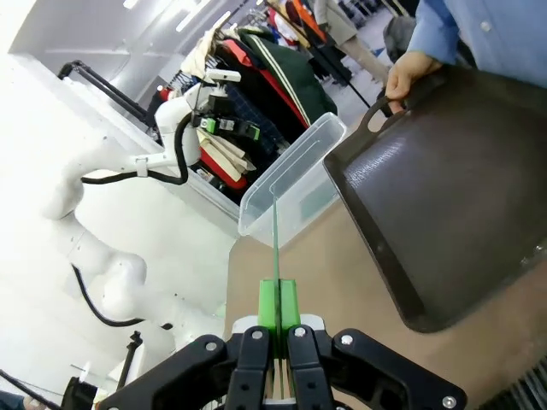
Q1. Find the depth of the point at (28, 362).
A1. It's 6.8 ft away.

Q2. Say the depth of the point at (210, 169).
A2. Close to 6.9 ft.

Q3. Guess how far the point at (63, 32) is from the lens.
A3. It's 5.7 ft away.

